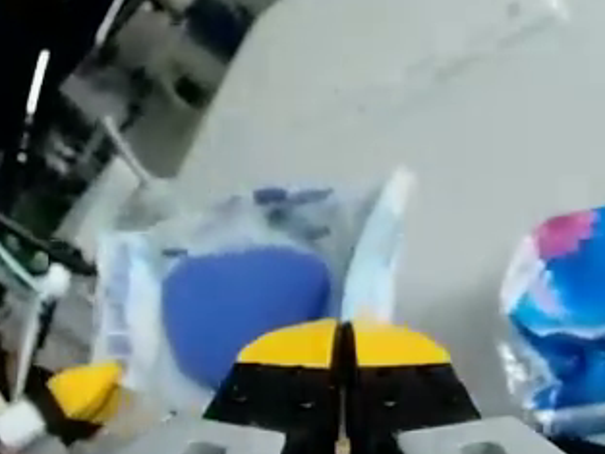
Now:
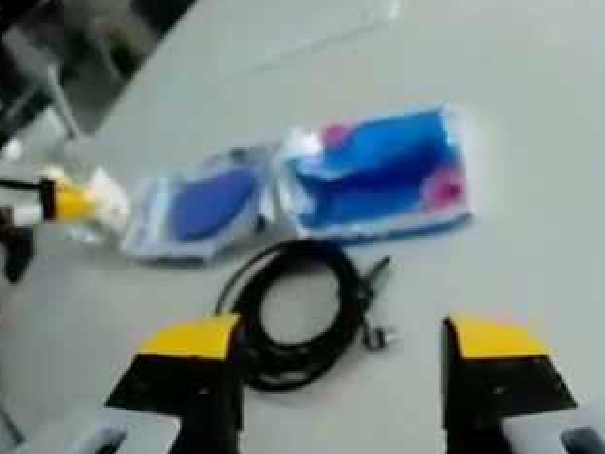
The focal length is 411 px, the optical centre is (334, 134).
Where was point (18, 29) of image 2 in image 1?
[76, 78]
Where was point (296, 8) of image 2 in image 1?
[395, 14]
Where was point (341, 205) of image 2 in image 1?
[601, 372]
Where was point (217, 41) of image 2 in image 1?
[296, 69]
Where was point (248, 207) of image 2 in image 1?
hidden
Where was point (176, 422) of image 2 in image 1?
on the gripper
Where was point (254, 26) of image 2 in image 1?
[341, 44]
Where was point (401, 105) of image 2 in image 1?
out of view
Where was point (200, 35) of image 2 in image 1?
[271, 63]
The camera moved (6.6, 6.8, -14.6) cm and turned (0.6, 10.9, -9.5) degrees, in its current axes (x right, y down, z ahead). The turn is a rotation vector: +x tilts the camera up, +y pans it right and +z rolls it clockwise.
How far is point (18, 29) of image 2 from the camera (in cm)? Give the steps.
In image 1: (76, 78)
Lens distortion: too large to triangulate
Depth by eye ≈ 369.1 cm
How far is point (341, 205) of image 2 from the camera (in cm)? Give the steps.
In image 1: (601, 372)
Lens distortion: too large to triangulate
Depth by eye ≈ 28.9 cm
